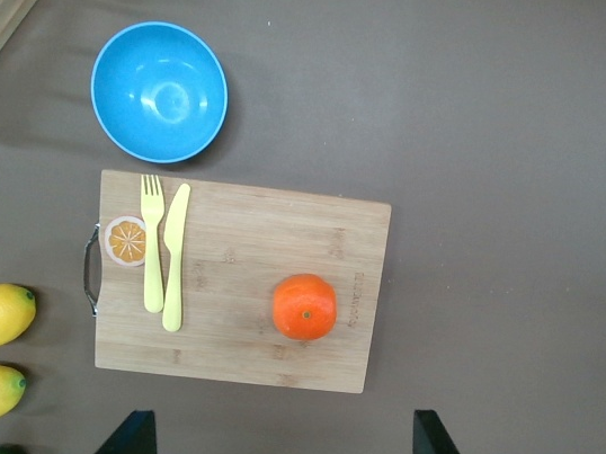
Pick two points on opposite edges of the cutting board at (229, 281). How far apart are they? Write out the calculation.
True size ≈ 32.4 cm
Endpoints: (102, 268), (377, 298)
Apparent size = √((377 - 102)² + (298 - 268)²) = 277 px
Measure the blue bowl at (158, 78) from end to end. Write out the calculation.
True size ≈ 13.6 cm
Endpoints: (159, 21), (159, 162)
Apparent size = 162 - 21 = 141 px
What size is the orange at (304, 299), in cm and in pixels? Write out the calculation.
True size ≈ 7.1 cm
Endpoints: (304, 274), (304, 339)
Apparent size = 339 - 274 = 65 px
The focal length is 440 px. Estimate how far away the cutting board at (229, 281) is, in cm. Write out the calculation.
Distance = focal length × true size / apparent size = 440 × 32.4 / 277 = 51.5 cm
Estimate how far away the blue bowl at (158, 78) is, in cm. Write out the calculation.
Distance = focal length × true size / apparent size = 440 × 13.6 / 141 = 42.4 cm
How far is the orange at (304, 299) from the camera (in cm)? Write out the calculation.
Distance = focal length × true size / apparent size = 440 × 7.1 / 65 = 48.1 cm
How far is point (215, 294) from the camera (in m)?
0.52
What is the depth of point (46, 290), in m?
0.52
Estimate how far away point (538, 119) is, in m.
0.51
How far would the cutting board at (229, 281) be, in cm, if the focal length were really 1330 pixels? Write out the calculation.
Distance = focal length × true size / apparent size = 1330 × 32.4 / 277 = 155.6 cm
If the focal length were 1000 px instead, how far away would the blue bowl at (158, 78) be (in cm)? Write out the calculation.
Distance = focal length × true size / apparent size = 1000 × 13.6 / 141 = 96.5 cm
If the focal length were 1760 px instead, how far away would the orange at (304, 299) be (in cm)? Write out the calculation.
Distance = focal length × true size / apparent size = 1760 × 7.1 / 65 = 192.2 cm
